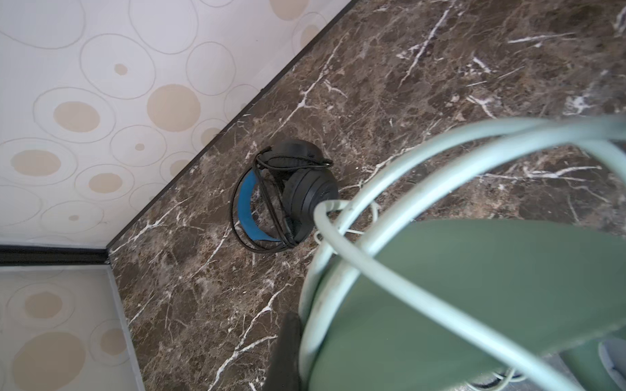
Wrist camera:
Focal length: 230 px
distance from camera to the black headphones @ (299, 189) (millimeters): 347
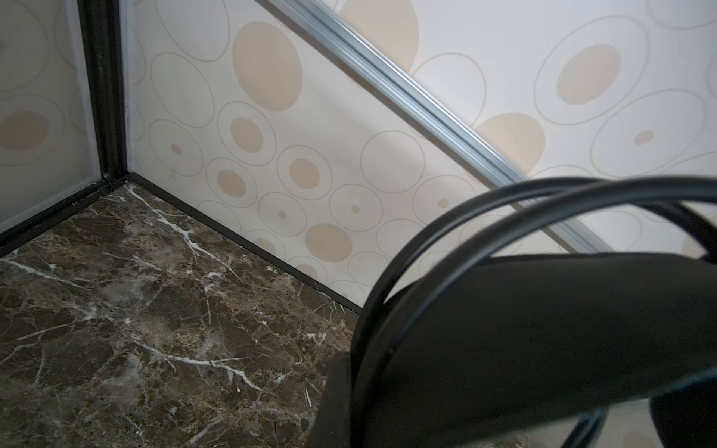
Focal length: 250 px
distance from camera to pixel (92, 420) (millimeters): 301
